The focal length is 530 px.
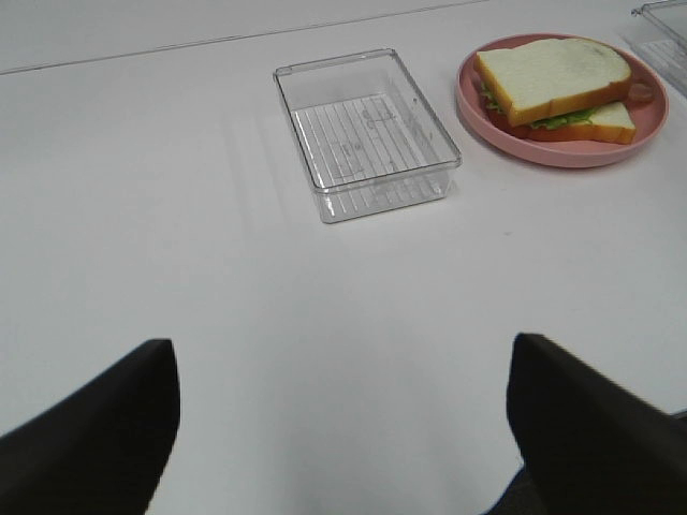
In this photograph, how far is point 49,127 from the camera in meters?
0.568

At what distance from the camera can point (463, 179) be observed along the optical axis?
1.665ft

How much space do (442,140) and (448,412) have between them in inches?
9.46

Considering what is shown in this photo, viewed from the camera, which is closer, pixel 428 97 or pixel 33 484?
pixel 33 484

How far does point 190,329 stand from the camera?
406 millimetres

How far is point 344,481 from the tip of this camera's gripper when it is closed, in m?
0.246

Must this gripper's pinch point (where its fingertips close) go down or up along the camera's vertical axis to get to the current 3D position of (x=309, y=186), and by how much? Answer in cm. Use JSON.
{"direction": "up", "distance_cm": 7.7}

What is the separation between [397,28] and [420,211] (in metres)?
0.322

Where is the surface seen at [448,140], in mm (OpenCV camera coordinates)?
(95, -83, 471)

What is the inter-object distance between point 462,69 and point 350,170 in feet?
0.589

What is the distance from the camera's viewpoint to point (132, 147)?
0.545 m

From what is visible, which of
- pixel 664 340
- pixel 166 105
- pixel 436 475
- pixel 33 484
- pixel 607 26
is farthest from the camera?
pixel 607 26

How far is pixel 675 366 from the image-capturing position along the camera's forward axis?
380 mm

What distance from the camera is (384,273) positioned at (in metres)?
0.437

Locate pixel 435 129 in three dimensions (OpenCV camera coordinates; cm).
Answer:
(8.7, -9.7, 49.2)

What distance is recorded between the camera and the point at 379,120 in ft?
1.860

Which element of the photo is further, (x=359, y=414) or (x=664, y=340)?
(x=664, y=340)

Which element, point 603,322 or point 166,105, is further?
point 166,105

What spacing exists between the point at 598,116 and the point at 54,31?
667 millimetres

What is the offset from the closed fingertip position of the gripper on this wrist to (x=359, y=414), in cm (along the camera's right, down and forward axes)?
(1.2, 9.1, 23.9)

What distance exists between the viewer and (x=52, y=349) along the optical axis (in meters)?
0.397

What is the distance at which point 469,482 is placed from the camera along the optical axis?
33.2cm

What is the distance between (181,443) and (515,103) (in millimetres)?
404

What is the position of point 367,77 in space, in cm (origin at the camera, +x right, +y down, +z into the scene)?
(2.8, -17.1, 58.0)

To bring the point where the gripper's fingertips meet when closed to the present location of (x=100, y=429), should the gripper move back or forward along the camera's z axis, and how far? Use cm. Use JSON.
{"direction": "back", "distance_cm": 3.6}

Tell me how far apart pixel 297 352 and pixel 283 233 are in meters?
0.118

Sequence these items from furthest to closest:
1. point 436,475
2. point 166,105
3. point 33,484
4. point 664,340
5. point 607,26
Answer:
point 607,26 > point 166,105 > point 664,340 > point 436,475 > point 33,484
